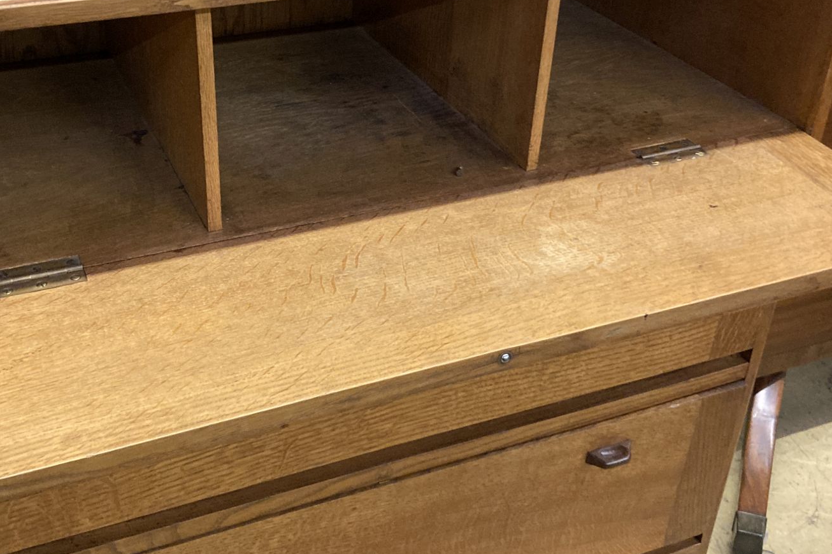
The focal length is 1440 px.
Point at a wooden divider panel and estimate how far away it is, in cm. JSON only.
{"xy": [177, 97], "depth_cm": 101.1}
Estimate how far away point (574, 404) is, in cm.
106.4
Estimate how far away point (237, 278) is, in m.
0.973
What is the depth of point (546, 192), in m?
1.077
